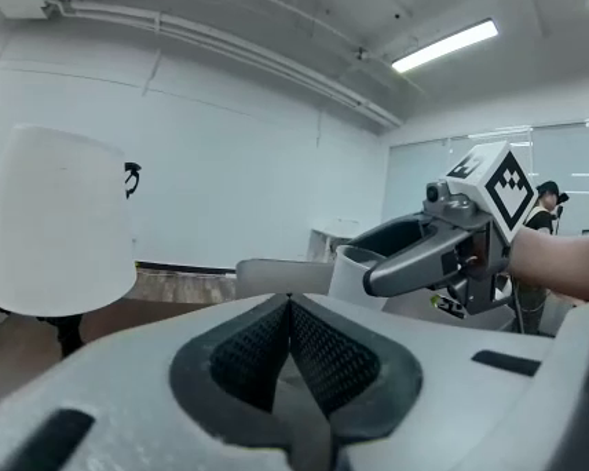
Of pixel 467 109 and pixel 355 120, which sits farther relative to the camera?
pixel 355 120

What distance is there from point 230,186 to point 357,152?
7.194 feet

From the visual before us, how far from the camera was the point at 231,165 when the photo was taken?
2.413 metres

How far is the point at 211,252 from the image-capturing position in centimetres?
253.0

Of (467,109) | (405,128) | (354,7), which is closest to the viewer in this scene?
(354,7)

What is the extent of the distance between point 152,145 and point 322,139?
2.364 metres

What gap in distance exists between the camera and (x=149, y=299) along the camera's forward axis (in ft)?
5.305

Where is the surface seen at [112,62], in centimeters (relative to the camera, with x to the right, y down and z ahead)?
(-218.8, -193.1, 138.9)

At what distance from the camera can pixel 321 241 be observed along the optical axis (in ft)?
10.669

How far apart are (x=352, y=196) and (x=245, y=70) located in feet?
8.333

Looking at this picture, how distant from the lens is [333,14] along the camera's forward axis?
71.77 inches

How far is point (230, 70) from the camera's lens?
2.100 m

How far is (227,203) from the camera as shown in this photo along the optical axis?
2.493 metres

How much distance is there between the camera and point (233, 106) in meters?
2.241

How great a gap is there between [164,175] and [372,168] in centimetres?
325.9

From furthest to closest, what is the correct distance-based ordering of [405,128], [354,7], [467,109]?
[405,128] > [467,109] > [354,7]

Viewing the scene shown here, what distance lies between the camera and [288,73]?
2.082 m

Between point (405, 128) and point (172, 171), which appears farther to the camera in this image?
point (405, 128)

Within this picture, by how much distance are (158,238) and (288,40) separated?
124.20 inches

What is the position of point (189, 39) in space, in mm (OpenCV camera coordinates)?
(-1171, -2109, 1481)

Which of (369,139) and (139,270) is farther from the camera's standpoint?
(369,139)

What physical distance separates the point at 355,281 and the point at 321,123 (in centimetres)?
322.5

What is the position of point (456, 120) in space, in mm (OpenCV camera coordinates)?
(2312, -1496, 2206)
